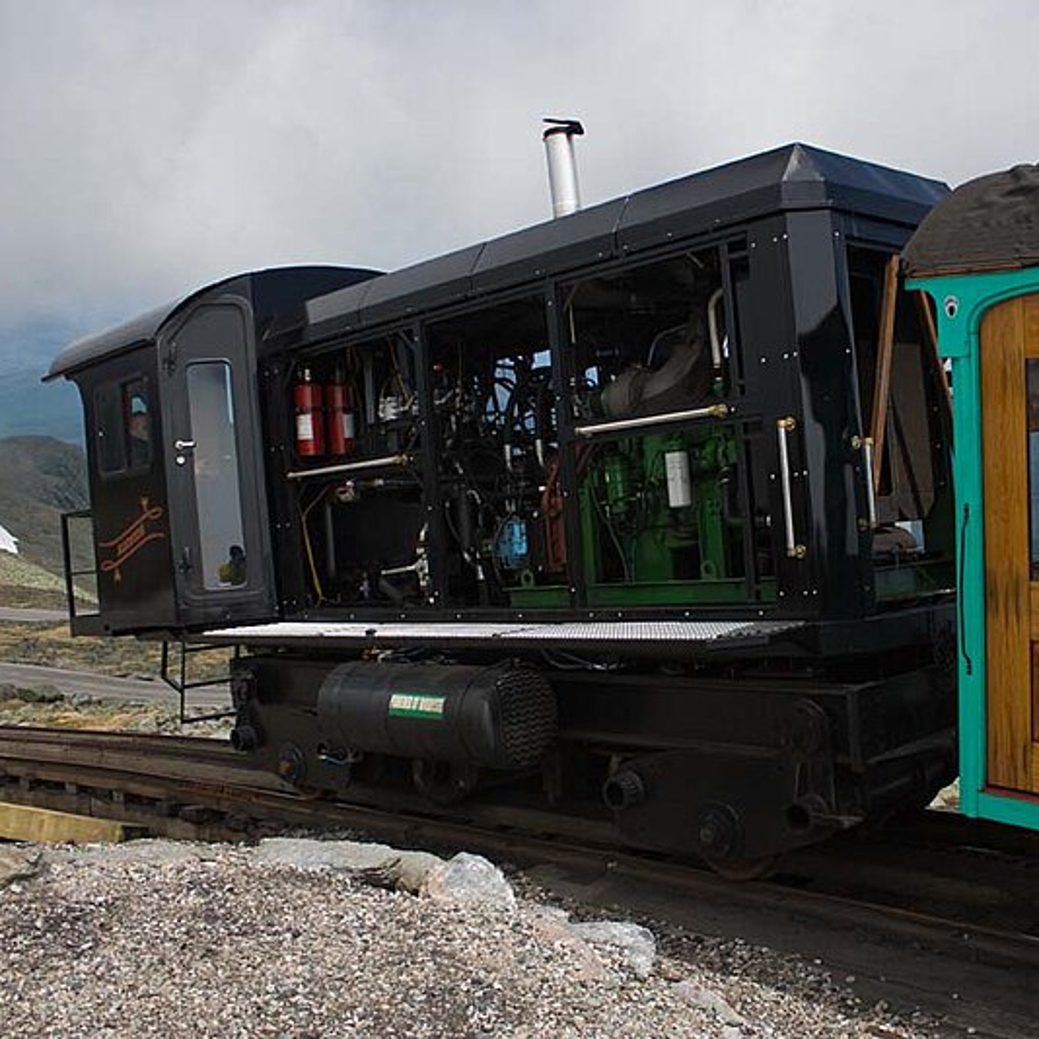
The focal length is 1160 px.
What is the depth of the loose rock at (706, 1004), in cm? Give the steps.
Opposite edges: (673, 983), (747, 1025)
Physical size ≈ 30.9 cm
Apparent size = √((747 − 673)² + (1025 − 983)²) = 85 px
Distance from the camera = focal length × physical size ÷ apparent size = 1160 × 30.9 ÷ 85 = 421.7 cm
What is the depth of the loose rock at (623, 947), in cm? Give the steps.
Opposite edges: (575, 923), (653, 972)
Physical size ≈ 38.2 cm
Apparent size = √((653 − 575)² + (972 − 923)²) = 92 px
Distance from the camera = focal length × physical size ÷ apparent size = 1160 × 38.2 ÷ 92 = 481.7 cm
